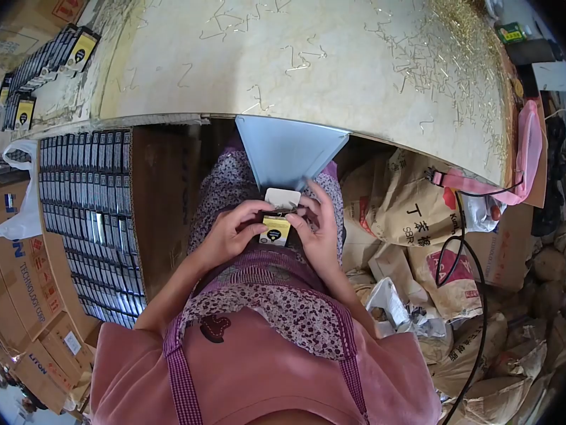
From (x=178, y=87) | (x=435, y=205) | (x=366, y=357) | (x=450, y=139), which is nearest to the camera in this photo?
(x=366, y=357)

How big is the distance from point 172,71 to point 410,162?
0.61m

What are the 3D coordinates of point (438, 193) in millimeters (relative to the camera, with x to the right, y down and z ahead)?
(414, -53, 470)

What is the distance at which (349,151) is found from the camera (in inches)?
36.17

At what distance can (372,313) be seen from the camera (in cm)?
84.7

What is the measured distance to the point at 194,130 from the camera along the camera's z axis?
2.871 feet

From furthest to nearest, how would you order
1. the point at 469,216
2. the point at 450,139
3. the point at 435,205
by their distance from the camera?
1. the point at 435,205
2. the point at 469,216
3. the point at 450,139

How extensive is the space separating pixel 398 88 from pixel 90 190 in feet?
1.76

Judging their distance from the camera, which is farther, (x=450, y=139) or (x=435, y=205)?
(x=435, y=205)

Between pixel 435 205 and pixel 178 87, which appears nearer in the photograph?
pixel 178 87

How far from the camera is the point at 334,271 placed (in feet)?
1.09

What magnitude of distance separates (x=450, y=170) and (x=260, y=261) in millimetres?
509

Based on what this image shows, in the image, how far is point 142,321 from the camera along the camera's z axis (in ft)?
0.93

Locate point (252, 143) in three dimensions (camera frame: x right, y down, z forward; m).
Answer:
(-0.042, -0.094, 0.287)

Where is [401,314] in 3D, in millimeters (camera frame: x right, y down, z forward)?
(484, 407, 717)

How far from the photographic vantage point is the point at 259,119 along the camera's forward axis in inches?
9.89

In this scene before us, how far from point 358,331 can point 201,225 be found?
1.110 ft

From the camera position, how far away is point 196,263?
31.0 centimetres

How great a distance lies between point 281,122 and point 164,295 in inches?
12.41

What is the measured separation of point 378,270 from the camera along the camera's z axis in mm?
953

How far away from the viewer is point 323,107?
248 millimetres

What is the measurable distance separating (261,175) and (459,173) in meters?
0.48

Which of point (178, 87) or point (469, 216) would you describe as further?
point (469, 216)
